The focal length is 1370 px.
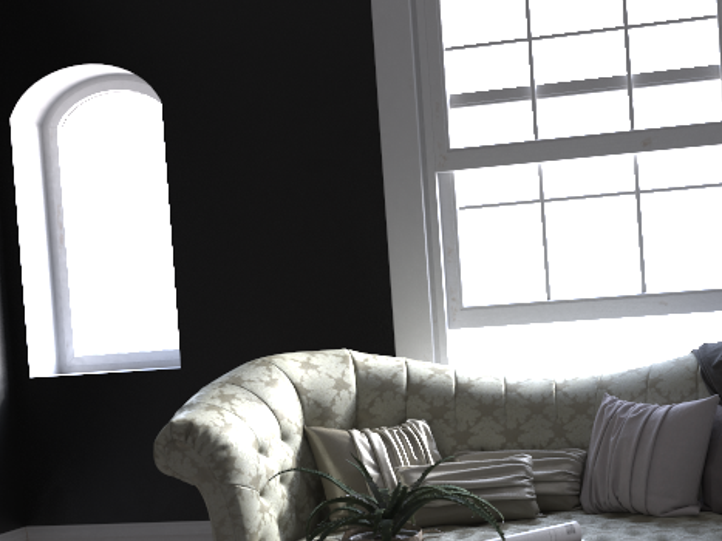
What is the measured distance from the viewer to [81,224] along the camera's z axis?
7284 mm

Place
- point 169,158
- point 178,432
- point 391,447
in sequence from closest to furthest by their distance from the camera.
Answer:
point 178,432, point 391,447, point 169,158

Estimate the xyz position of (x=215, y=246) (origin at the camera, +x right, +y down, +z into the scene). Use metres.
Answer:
(-0.70, -0.11, 6.69)

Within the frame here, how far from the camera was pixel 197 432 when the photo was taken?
492 cm

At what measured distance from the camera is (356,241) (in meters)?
6.49

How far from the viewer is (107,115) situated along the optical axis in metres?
7.25

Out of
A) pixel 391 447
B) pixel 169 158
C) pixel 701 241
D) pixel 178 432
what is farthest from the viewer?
pixel 169 158

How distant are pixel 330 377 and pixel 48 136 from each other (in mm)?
2529

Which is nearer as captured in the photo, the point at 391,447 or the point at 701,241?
the point at 391,447

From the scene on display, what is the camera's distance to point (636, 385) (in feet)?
18.0

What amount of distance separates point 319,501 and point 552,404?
103 centimetres

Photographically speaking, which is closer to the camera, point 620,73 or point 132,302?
point 620,73

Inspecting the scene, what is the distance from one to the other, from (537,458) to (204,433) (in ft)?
4.45

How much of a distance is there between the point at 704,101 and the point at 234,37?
2248 millimetres

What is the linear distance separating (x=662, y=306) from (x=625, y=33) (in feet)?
3.97

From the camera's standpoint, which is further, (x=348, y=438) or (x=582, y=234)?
(x=582, y=234)

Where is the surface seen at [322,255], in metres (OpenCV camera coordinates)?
(-0.18, -0.07, 6.54)

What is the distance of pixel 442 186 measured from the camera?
6.31 m

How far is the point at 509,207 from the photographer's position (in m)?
6.25

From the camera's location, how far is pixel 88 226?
7.27m

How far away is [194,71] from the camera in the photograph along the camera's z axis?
674 centimetres

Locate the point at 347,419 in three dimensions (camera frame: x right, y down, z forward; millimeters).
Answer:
(-57, 613, 5603)

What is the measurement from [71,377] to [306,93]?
1.85m
